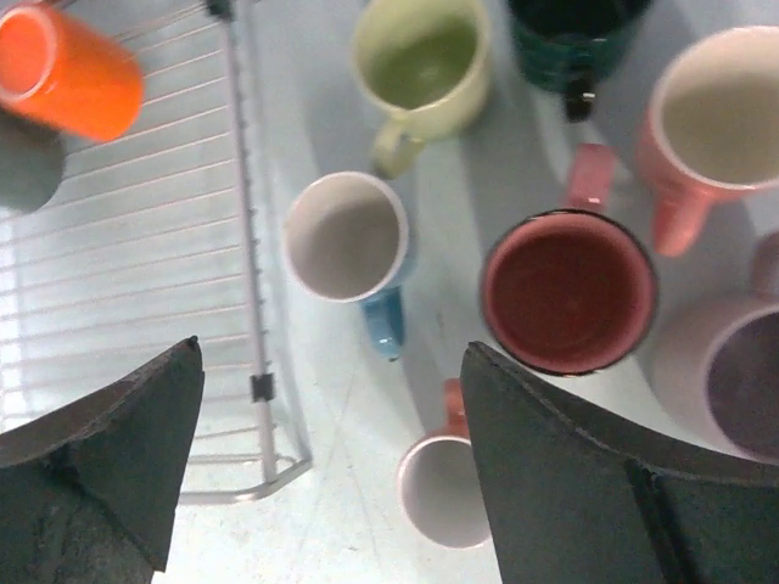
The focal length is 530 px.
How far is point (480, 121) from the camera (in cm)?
40.3
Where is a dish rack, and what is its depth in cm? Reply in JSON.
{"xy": [118, 273], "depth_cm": 51.4}
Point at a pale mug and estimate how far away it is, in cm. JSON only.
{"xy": [750, 368], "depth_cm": 33.8}
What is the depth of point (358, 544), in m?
0.43
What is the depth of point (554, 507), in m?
0.09
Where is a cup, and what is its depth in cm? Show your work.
Location: (746, 106)
Edge pixels: (681, 54), (770, 188)
Apparent span = √((770 − 681)² + (188 − 54)²) = 161 px
Actual span ≈ 8.1 cm
Depth = focal length × actual span ÷ apparent span = 530 × 8.1 ÷ 161 = 26.7 cm
